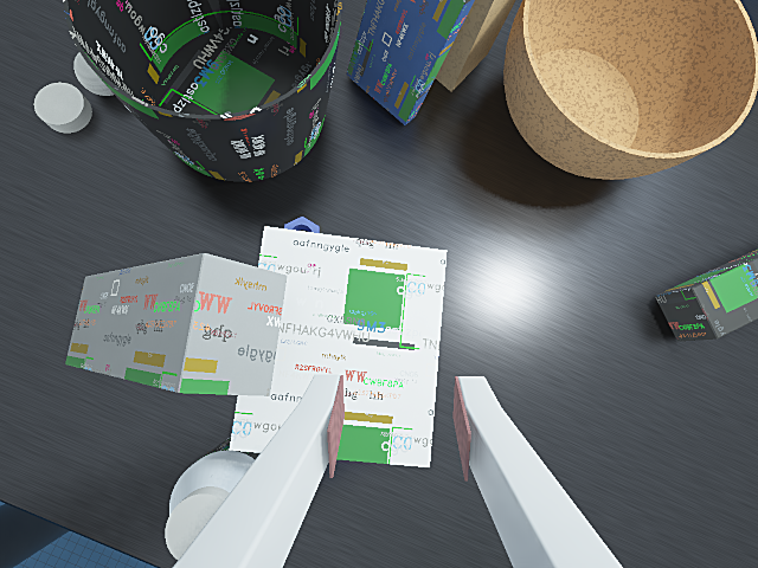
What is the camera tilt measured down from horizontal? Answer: 78 deg
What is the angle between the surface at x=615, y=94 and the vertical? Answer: 90 deg
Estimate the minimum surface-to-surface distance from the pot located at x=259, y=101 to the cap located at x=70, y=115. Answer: 1.7 inches
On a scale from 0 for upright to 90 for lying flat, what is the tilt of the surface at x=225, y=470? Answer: 27 deg
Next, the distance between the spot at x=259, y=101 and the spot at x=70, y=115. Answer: 5.4 inches
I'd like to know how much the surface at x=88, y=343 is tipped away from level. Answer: 49 deg
